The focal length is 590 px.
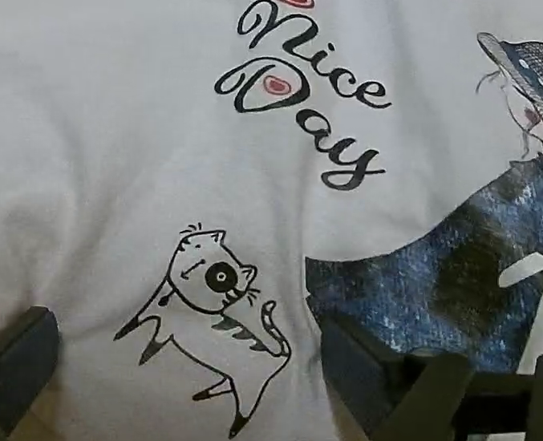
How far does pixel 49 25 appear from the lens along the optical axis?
0.20m

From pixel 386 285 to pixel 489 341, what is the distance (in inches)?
1.38

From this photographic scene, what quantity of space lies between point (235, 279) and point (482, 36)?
0.441ft

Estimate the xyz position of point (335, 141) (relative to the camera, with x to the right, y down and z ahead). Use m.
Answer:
(0.020, -0.024, 0.186)

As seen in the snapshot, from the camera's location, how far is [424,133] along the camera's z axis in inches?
7.49

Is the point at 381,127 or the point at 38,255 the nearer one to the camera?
the point at 38,255

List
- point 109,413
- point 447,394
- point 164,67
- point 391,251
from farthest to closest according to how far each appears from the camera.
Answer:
point 164,67 > point 391,251 > point 109,413 > point 447,394

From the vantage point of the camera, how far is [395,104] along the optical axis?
195 mm

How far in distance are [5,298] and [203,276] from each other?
56 mm

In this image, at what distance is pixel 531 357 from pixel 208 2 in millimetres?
163

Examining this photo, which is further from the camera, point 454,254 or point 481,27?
point 481,27

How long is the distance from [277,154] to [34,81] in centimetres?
8.7

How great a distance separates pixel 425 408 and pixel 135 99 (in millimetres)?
141

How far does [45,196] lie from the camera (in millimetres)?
170

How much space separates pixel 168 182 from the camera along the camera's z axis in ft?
0.58

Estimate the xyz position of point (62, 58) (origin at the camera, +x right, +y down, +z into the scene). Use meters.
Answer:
(-0.072, -0.056, 0.193)

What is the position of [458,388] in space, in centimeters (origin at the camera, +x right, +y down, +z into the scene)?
(3.0, 2.7, 9.0)

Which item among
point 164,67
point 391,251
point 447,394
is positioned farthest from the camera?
point 164,67

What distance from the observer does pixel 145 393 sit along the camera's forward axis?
0.15 m

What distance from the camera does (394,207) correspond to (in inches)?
7.01

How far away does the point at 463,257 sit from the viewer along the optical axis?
17.2cm

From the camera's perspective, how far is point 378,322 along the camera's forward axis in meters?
0.16
